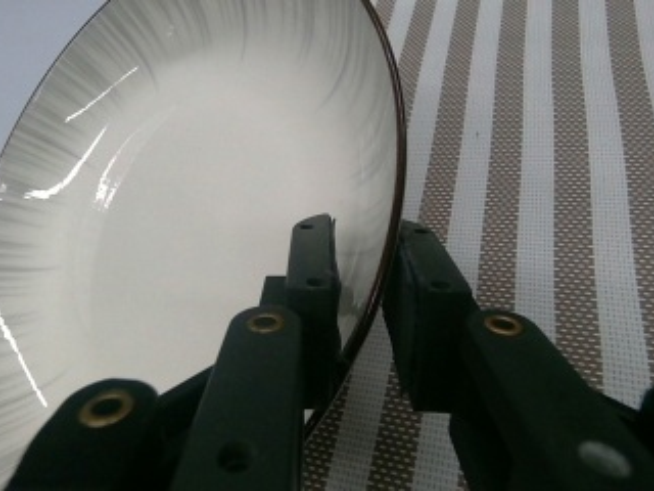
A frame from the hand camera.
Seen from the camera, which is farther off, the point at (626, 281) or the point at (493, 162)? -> the point at (493, 162)
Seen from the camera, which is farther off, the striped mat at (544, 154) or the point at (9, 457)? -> the striped mat at (544, 154)
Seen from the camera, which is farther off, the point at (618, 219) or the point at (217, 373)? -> the point at (618, 219)
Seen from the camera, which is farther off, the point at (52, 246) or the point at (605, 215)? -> the point at (52, 246)
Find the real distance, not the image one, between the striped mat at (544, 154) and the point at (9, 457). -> 19cm
